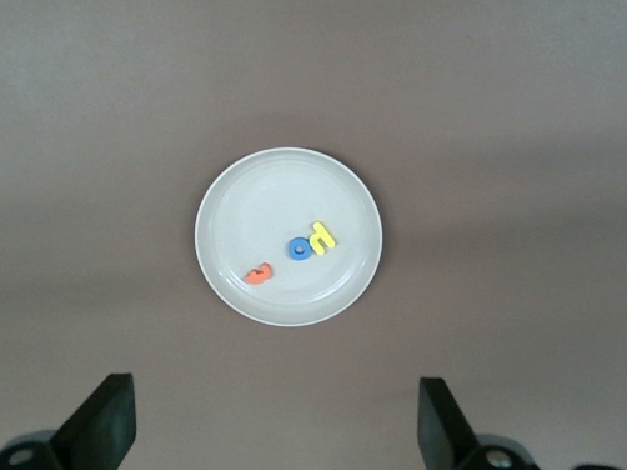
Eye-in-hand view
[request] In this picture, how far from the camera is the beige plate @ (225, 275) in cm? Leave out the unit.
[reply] 53.9
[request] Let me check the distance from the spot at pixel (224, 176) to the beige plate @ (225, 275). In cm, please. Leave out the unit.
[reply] 11.5
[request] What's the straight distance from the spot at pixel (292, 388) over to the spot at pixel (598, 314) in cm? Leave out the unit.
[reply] 36.9
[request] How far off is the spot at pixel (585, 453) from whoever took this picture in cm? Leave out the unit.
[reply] 61.3
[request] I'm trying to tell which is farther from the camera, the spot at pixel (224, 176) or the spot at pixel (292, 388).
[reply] spot at pixel (292, 388)
